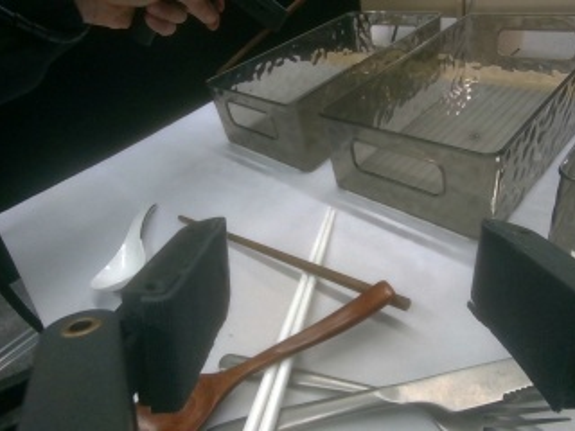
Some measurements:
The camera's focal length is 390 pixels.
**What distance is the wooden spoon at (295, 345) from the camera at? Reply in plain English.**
The image puts the wooden spoon at (295, 345) at a depth of 230 mm.

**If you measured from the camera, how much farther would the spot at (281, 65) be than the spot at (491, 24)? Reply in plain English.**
Measured from the camera, the spot at (281, 65) sits behind the spot at (491, 24) by 95 mm.

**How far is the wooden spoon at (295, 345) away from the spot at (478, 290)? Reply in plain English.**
The distance separating the wooden spoon at (295, 345) and the spot at (478, 290) is roughly 151 mm.

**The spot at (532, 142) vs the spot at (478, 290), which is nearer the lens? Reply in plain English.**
Between the spot at (532, 142) and the spot at (478, 290), the one more in the foreground is the spot at (478, 290).

